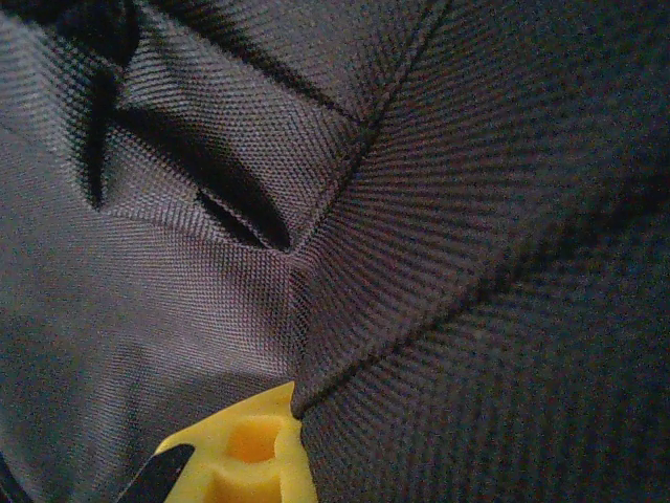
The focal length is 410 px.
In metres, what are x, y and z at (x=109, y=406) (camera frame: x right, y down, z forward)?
(-0.071, 0.049, 0.130)

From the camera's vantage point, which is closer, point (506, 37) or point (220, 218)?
point (506, 37)

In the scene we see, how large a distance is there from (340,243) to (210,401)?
66 millimetres

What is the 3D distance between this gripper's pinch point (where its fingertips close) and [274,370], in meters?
0.02

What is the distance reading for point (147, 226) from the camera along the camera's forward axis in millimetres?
106

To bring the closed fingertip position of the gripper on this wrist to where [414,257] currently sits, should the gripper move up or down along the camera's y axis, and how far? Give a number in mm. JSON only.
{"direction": "up", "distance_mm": 33}

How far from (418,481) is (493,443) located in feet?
0.03

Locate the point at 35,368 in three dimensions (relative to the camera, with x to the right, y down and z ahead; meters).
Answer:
(-0.102, 0.040, 0.140)

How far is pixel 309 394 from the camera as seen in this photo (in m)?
0.07

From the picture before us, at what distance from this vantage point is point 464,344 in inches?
1.89

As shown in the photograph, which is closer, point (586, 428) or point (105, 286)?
point (586, 428)

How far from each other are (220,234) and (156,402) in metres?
0.06

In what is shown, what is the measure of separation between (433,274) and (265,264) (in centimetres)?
5.4

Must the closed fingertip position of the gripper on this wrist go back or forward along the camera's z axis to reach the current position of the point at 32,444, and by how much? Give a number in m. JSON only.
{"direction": "forward", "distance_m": 0.045}

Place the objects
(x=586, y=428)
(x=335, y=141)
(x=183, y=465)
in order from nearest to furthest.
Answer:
(x=586, y=428), (x=183, y=465), (x=335, y=141)

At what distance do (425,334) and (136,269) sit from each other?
0.299 feet

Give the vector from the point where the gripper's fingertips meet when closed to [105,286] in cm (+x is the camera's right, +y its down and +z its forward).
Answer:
(-7.0, -2.3, 2.9)

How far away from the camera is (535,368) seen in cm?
4.1

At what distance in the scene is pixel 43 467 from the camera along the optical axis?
13.8 centimetres

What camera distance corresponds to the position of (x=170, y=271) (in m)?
0.11

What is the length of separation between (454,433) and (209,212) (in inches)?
2.76

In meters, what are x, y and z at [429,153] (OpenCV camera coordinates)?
(0.015, -0.015, 0.062)

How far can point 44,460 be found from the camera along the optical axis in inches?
5.44

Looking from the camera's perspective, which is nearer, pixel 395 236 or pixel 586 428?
pixel 586 428

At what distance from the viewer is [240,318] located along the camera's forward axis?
0.331ft

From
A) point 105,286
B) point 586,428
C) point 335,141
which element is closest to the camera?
point 586,428

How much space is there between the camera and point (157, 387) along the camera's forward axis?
122 millimetres
